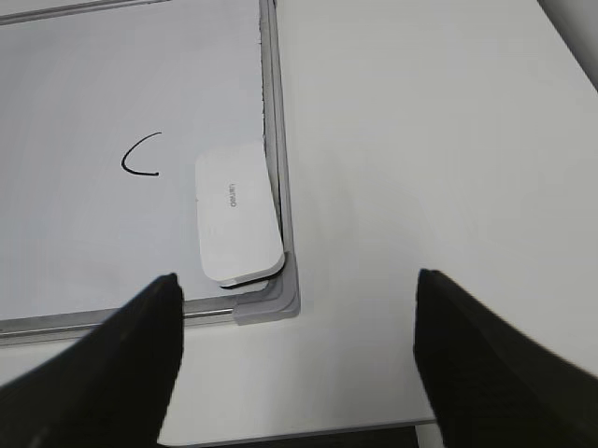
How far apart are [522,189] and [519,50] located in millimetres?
190

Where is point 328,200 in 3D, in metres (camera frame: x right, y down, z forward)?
(0.025, -0.006, 0.417)

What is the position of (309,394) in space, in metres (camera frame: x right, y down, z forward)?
(0.006, 0.132, 0.323)

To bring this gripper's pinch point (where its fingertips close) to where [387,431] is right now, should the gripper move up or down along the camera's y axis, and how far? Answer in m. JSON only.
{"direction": "down", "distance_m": 0.124}

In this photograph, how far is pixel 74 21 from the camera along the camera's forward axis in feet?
2.031

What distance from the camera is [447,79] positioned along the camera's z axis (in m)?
0.487

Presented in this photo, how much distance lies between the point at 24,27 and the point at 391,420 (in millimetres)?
660

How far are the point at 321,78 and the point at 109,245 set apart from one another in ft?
0.923

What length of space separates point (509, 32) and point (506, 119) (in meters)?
0.138

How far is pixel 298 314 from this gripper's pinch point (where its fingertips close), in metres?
0.243

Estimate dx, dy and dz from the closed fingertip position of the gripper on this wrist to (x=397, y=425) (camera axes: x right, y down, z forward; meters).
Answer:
(0.065, 0.120, 0.185)

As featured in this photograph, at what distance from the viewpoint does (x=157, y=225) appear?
410 millimetres

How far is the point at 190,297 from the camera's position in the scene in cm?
36.5

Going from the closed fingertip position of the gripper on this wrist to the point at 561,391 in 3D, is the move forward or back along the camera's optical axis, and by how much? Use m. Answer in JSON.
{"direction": "back", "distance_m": 0.052}

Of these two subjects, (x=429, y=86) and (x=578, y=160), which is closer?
(x=578, y=160)

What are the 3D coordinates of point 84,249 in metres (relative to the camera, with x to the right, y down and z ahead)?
(-0.189, 0.038, 0.404)

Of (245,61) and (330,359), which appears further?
(245,61)

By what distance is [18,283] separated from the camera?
1.287 ft

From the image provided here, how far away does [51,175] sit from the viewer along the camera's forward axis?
0.460 m

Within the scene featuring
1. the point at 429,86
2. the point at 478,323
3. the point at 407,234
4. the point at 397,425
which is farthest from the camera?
the point at 429,86

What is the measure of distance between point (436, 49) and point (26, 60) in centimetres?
50.0

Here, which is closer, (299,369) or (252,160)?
(299,369)

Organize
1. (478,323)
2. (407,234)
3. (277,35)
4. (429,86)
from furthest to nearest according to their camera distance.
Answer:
(277,35) → (429,86) → (407,234) → (478,323)

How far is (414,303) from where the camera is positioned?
1.151 feet

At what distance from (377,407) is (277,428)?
0.069m

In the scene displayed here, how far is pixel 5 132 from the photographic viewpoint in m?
0.506

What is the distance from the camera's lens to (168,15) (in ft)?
1.970
